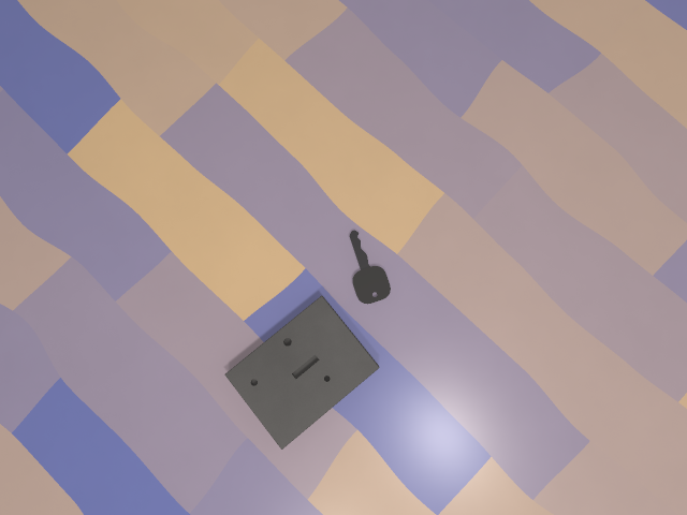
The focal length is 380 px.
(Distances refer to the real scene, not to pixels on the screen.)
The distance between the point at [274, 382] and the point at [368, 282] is 10.0 cm.
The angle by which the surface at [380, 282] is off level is 0°.
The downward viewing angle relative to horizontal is 84°.
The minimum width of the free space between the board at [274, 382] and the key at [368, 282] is 1.9 cm.
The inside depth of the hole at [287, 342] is 0.5 cm.
